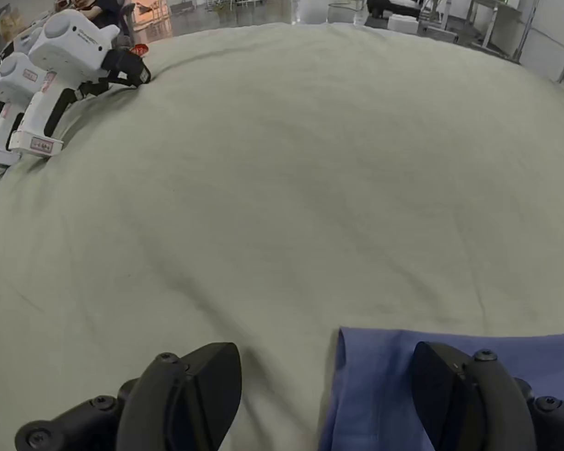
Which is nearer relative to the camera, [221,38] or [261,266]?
[261,266]

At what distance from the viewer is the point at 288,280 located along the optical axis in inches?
4.94

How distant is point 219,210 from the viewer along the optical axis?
0.516 feet

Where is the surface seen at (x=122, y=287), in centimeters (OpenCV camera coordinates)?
(-9.3, 3.4, 13.2)

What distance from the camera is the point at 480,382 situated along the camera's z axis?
53 mm

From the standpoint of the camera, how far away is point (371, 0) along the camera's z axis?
7.848 feet

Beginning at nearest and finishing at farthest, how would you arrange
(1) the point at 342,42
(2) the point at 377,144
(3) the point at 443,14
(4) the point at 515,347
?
1. (4) the point at 515,347
2. (2) the point at 377,144
3. (1) the point at 342,42
4. (3) the point at 443,14

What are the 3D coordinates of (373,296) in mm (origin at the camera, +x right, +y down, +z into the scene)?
(43, 34, 116)

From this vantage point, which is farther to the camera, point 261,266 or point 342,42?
point 342,42

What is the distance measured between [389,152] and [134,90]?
0.36 meters

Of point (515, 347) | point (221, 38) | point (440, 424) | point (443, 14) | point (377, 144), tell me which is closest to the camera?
point (440, 424)

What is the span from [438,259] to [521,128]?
0.24 meters

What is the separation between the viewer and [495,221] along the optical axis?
13.1cm

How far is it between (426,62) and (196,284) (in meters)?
0.42

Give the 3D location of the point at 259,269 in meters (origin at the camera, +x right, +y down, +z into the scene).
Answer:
(-0.012, 0.022, 0.131)

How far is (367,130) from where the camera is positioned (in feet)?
0.64

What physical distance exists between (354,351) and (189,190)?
0.14 meters

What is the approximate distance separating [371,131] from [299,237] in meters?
0.12

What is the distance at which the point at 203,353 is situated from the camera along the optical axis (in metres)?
0.09

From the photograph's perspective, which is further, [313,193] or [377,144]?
[377,144]

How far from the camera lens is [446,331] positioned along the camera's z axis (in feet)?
0.32

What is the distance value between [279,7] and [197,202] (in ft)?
14.77

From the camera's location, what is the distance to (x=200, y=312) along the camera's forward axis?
0.393ft
